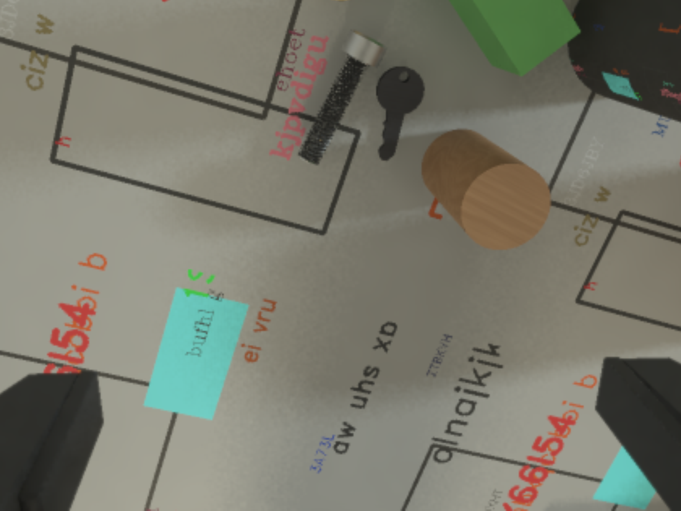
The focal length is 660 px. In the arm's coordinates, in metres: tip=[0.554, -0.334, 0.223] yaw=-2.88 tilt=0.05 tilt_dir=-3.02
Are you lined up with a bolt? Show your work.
Bolt: at (341, 93)
Going straight down, the gripper lands at: (283, 127)
Offset right in the image ≈ 0.021 m
Offset up in the image ≈ 0.015 m
Image right, in the arm's axes = (cos(yaw), sin(yaw)) = (cos(-2.88), sin(-2.88)) = (-0.966, -0.259)
Image up, in the arm's axes = (-sin(yaw), cos(yaw)) = (0.259, -0.966)
Move = offset right × image right + offset up × image up = 0.021 × (-0.966, -0.259) + 0.015 × (0.259, -0.966) = (-0.016, -0.020) m
Goal = tip + move = (0.554, -0.334) + (-0.016, -0.020) = (0.538, -0.354) m
Distance to move = √((-0.016)² + (-0.020)²) = 0.026 m
Lined up (within 0.02 m)? 0.026 ≥ 0.02, so no
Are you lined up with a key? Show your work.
Key: at (398, 104)
Going straight down, the gripper lands at: (283, 127)
Offset right in the image ≈ 0.045 m
Offset up in the image ≈ 0.009 m
Image right, in the arm's axes = (cos(yaw), sin(yaw)) = (cos(-2.88), sin(-2.88)) = (-0.966, -0.259)
Image up, in the arm's axes = (-sin(yaw), cos(yaw)) = (0.259, -0.966)
Move = offset right × image right + offset up × image up = 0.045 × (-0.966, -0.259) + 0.009 × (0.259, -0.966) = (-0.041, -0.020) m
Goal = tip + move = (0.554, -0.334) + (-0.041, -0.020) = (0.513, -0.354) m
Distance to move = √((-0.041)² + (-0.020)²) = 0.046 m
Lined up (within 0.02 m)? 0.046 ≥ 0.02, so no
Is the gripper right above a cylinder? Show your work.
Cylinder: at (485, 188)
Going straight down, the gripper lands at: (283, 127)
Offset right in the image ≈ 0.064 m
Offset up in the image ≈ -0.011 m
Image right, in the arm's axes = (cos(yaw), sin(yaw)) = (cos(-2.88), sin(-2.88)) = (-0.966, -0.259)
Image up, in the arm's axes = (-sin(yaw), cos(yaw)) = (0.259, -0.966)
Move = offset right × image right + offset up × image up = 0.064 × (-0.966, -0.259) + (-0.011) × (0.259, -0.966) = (-0.065, -0.006) m
Goal = tip + move = (0.554, -0.334) + (-0.065, -0.006) = (0.489, -0.340) m
Distance to move = √((-0.065)² + (-0.006)²) = 0.065 m
Lined up (within 0.02 m)? 0.065 ≥ 0.02, so no
